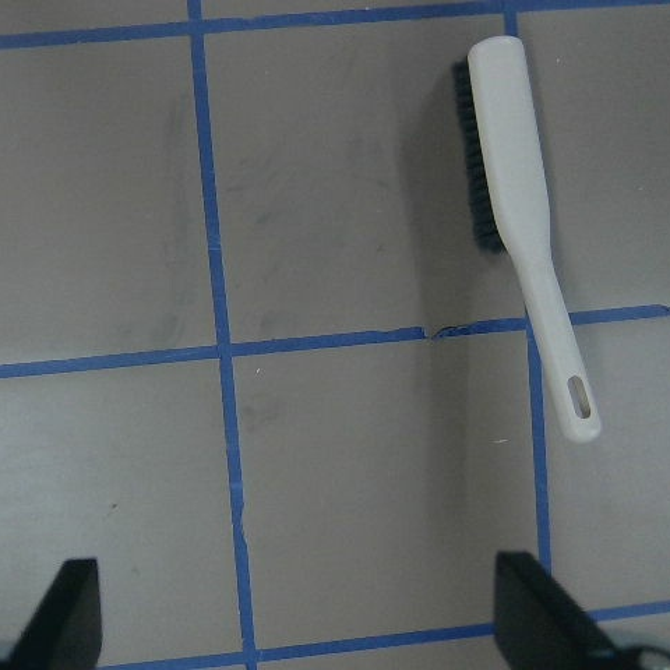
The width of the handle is 23 millimeters.
